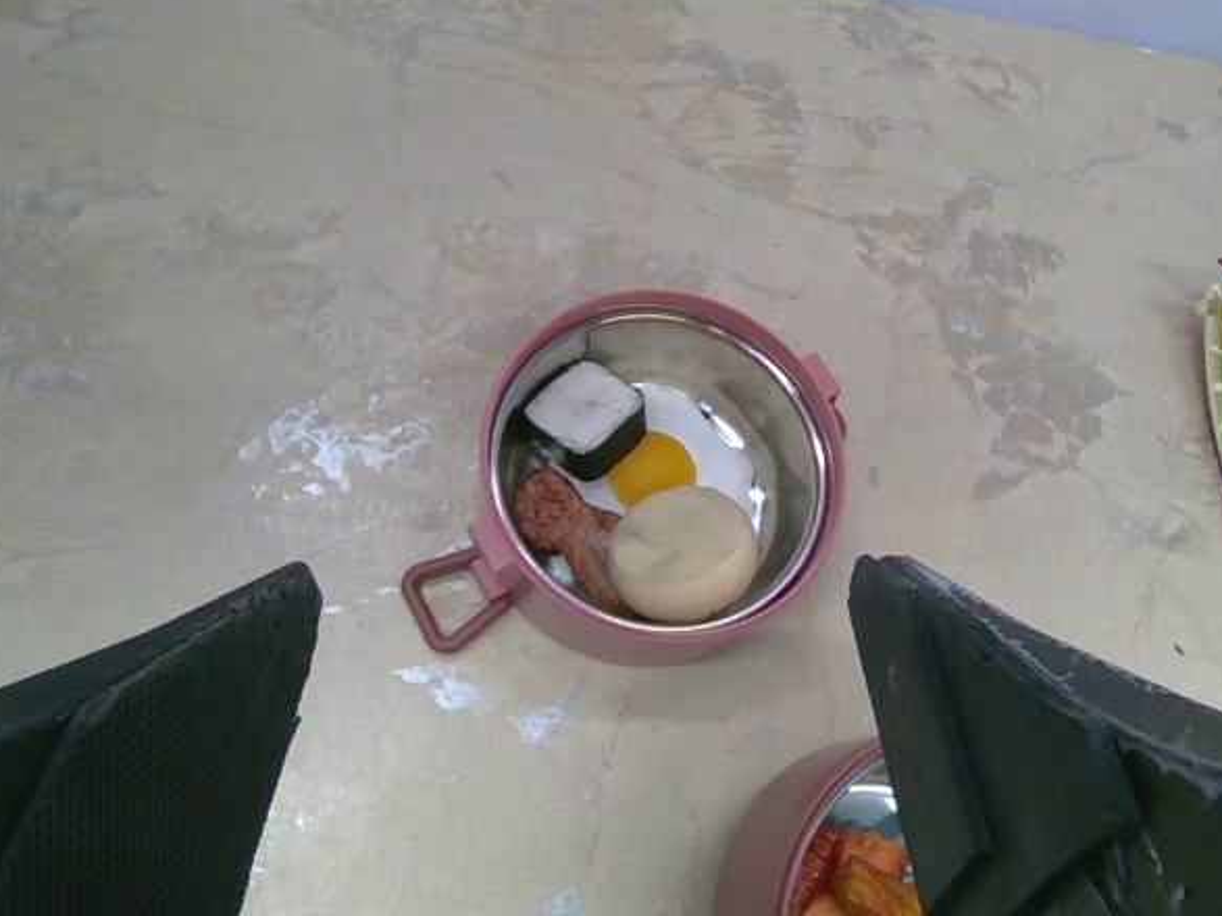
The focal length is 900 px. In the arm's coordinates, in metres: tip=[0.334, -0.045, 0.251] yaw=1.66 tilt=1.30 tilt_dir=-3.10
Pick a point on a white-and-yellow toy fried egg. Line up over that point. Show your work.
White-and-yellow toy fried egg: at (681, 456)
Spot straight below the gripper: (527, 741)
Gap right in the image: about 0.061 m
Gap up in the image: about 0.121 m
Image right, in the arm's axes = (cos(yaw), sin(yaw)) = (cos(1.66), sin(1.66)) = (-0.089, 0.996)
Image up, in the arm's axes = (-sin(yaw), cos(yaw)) = (-0.996, -0.089)
Move = gap right * image right + gap up * image up = 0.061 * (-0.089, 0.996) + 0.121 * (-0.996, -0.089) = (-0.126, 0.050) m
New position = tip + move = (0.334, -0.045) + (-0.126, 0.050) = (0.208, 0.005) m
Length of the move = sqrt((-0.126)^2 + 0.050^2) = 0.136 m
Lined up already (within 0.02 m)? 0.136 >= 0.02, so no
